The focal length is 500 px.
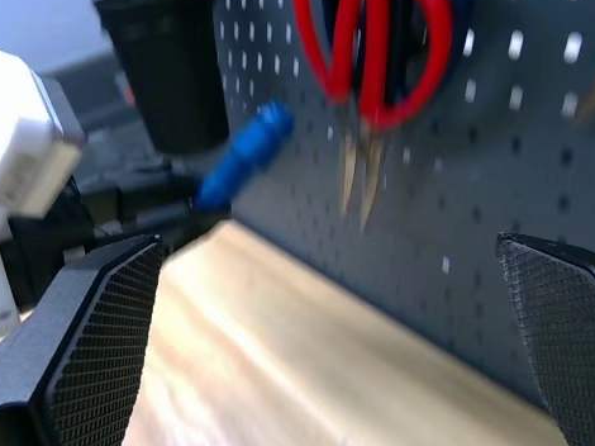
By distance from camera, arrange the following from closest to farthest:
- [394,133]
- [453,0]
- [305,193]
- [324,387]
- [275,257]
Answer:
1. [453,0]
2. [394,133]
3. [324,387]
4. [305,193]
5. [275,257]

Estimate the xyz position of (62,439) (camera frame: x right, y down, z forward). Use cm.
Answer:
(-2.9, 2.7, 6.2)

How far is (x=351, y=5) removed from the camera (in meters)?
0.209

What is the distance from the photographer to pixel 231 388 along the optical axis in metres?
0.391

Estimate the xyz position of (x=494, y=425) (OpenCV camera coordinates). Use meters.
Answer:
(0.120, 0.124, 0.313)

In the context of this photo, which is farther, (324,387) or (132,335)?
(324,387)

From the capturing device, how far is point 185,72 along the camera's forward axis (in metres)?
0.330

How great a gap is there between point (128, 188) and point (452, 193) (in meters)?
0.170

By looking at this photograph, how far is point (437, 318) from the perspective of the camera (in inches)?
13.86

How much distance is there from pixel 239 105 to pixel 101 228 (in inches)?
9.60

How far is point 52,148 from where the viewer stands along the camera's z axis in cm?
15.0

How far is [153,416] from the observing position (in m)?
0.386

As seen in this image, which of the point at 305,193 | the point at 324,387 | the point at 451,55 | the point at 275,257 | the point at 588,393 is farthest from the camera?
the point at 275,257

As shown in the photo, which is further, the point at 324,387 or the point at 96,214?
the point at 324,387

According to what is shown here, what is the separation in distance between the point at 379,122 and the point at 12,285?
0.558ft

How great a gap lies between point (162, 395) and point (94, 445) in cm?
35.7

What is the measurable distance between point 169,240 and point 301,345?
202 millimetres

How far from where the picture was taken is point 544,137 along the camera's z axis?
210 mm

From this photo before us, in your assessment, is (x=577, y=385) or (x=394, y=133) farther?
(x=394, y=133)

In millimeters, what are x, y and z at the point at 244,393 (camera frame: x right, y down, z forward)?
(-40, 130, 384)

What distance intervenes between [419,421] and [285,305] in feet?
0.536

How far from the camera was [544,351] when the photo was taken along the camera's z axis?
9.1 cm

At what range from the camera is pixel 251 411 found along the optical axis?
1.209 feet
